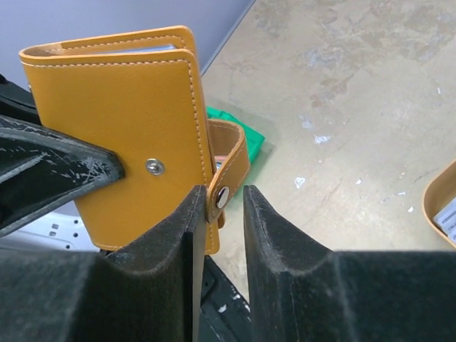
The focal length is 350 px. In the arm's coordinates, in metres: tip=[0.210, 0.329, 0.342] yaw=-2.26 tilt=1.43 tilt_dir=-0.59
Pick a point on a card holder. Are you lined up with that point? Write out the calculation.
Card holder: pixel (116, 90)
Going straight down, the gripper lands at: (224, 191)
Gap right in the picture ≈ -0.016 m
Gap up in the picture ≈ 0.031 m
Picture right, in the arm's axes = (cos(yaw), sin(yaw)) = (cos(-2.26), sin(-2.26)) = (-0.636, -0.772)
Picture up, in the arm's axes = (-sin(yaw), cos(yaw)) = (0.772, -0.636)
Move = gap right * picture right + gap up * picture up = -0.016 * (-0.636, -0.772) + 0.031 * (0.772, -0.636) = (0.034, -0.007) m
New position = tip + move = (0.210, 0.329) + (0.034, -0.007) = (0.244, 0.322) m
Length of the move = sqrt(0.034^2 + (-0.007)^2) = 0.035 m
Lined up (within 0.02 m)? 0.035 >= 0.02, so no
